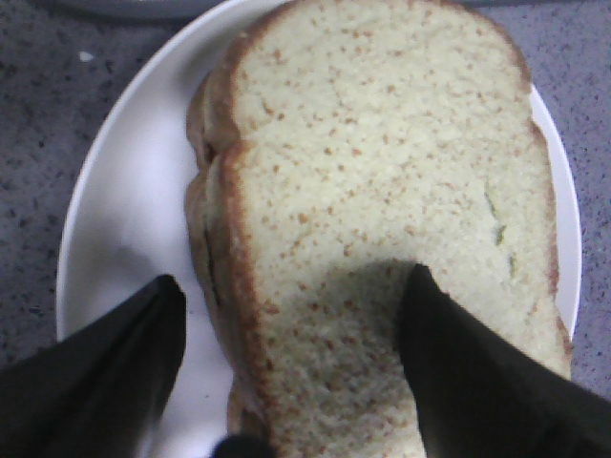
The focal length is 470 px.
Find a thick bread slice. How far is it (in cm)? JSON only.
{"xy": [364, 134], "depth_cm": 12.0}
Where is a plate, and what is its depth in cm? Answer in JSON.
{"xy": [126, 226], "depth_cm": 12.8}
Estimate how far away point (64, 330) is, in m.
0.106
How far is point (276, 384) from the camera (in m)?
0.108
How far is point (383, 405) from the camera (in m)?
0.119
